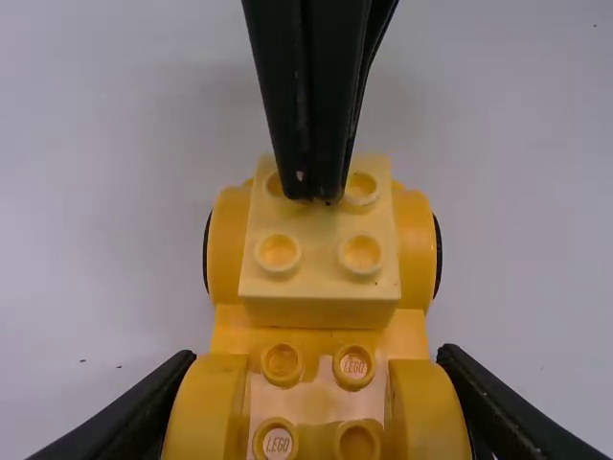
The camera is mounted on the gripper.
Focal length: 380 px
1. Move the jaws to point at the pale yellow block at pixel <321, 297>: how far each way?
I'd say 0.1 centimeters to the right and 2.9 centimeters up.
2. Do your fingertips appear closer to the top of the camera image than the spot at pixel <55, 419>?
Yes.
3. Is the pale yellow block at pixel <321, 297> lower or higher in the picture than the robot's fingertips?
In the picture, the pale yellow block at pixel <321, 297> appears higher than the robot's fingertips.
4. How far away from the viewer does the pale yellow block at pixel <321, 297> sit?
It's about 7.4 centimeters away.
